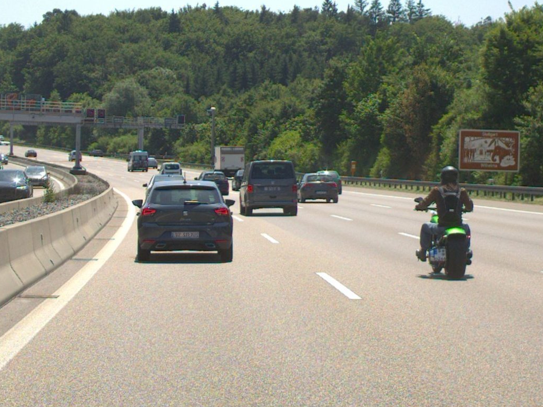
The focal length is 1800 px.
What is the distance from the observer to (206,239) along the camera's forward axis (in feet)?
98.2

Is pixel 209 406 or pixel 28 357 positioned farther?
pixel 28 357

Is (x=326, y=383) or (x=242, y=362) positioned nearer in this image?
(x=326, y=383)

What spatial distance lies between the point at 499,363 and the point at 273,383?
2.36 m

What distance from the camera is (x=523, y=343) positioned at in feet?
53.7

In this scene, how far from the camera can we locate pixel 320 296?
72.8 feet

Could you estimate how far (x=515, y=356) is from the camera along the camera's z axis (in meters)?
15.2

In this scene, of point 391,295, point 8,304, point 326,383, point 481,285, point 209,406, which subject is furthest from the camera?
point 481,285

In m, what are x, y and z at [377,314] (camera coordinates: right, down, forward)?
(1.14, 1.19, 19.52)

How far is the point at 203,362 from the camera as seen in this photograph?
47.7 feet

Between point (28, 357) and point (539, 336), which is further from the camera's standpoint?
point (539, 336)

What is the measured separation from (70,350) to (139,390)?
3.00 m

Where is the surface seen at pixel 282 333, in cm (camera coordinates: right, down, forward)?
(11, 123, 1728)

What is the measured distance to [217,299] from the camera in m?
21.7

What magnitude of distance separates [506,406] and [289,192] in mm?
51001

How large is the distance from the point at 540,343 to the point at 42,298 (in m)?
7.36

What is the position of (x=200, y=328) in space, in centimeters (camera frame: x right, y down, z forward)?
(-69, 121, 1758)

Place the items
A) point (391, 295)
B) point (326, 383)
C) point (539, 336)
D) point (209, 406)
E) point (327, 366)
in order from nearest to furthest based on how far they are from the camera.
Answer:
point (209, 406) < point (326, 383) < point (327, 366) < point (539, 336) < point (391, 295)

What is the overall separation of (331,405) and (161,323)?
6.62 meters

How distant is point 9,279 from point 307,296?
12.2 feet

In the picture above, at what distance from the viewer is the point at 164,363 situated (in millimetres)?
14526

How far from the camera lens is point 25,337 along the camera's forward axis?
54.5 ft

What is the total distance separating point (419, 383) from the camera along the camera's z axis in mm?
13174
